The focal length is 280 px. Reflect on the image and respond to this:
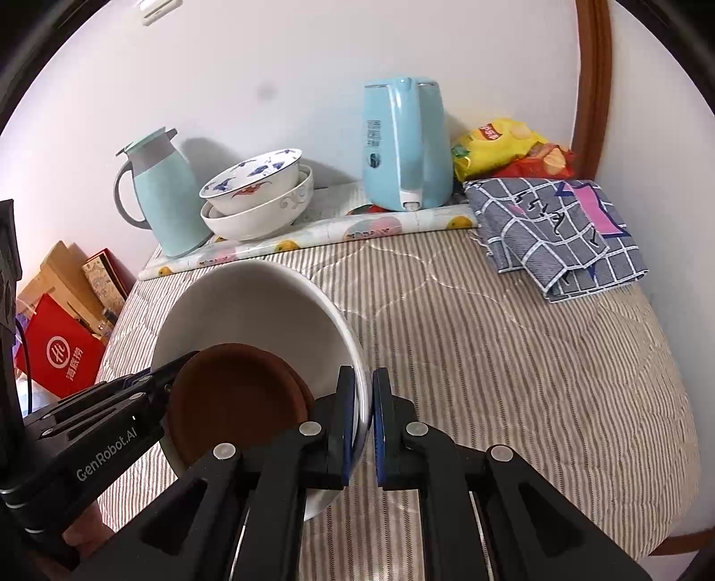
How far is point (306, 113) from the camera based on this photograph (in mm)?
400

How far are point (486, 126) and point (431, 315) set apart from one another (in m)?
0.375

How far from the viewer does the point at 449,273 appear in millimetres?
329

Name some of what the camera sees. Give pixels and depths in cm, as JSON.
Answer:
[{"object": "striped quilt", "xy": [514, 358], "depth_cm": 24.8}]

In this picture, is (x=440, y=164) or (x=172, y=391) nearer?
(x=172, y=391)

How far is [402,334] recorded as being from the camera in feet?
0.931

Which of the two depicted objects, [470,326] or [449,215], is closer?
[470,326]

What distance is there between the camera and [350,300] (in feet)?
1.053

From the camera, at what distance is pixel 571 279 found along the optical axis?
11.10 inches

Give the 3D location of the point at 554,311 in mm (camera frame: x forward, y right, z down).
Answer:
(270, 227, 8)

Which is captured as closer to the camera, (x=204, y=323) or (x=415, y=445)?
(x=415, y=445)

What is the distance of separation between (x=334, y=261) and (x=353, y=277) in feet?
0.142

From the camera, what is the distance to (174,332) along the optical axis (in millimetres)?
126

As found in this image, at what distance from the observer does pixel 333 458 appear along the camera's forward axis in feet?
0.226

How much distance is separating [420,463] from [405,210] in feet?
1.216

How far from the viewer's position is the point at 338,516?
18.0 cm

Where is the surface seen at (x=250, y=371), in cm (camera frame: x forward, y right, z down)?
(12.2, -5.5, 3.2)

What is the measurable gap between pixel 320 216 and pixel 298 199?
75 mm
